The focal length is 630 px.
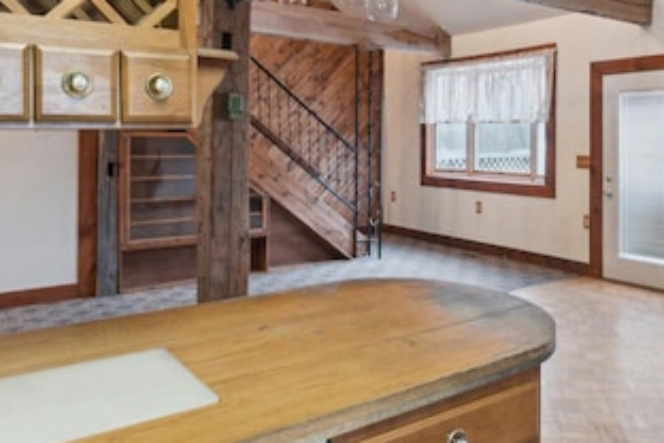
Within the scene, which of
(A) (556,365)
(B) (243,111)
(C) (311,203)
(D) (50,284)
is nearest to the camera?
(B) (243,111)

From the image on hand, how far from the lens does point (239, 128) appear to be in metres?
2.98

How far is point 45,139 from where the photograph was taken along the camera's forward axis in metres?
4.98

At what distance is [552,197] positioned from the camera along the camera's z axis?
5.91 m

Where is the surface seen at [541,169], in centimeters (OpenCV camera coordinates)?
(212, -53, 613)

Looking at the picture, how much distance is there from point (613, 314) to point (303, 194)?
3.09m

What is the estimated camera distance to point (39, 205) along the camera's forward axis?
16.7ft

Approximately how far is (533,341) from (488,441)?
0.24 m

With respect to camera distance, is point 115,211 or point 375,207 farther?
point 375,207

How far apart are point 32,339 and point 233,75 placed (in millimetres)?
1700

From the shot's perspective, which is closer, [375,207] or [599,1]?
[599,1]

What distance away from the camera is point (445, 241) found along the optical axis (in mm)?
7222

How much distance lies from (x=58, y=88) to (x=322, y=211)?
5.27m

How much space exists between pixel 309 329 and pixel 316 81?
649 centimetres

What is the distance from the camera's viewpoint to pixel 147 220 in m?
5.55

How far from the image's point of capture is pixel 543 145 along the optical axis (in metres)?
6.07

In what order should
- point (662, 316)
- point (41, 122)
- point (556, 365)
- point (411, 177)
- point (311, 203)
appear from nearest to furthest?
point (41, 122)
point (556, 365)
point (662, 316)
point (311, 203)
point (411, 177)

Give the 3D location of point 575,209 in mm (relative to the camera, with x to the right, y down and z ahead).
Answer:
(2283, -119, 5711)

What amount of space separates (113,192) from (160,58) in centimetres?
424

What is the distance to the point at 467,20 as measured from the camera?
6.44 m

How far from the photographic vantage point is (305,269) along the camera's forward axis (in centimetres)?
628

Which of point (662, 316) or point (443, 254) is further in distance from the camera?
point (443, 254)

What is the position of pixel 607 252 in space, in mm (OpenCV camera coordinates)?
(2452, 262, 5448)
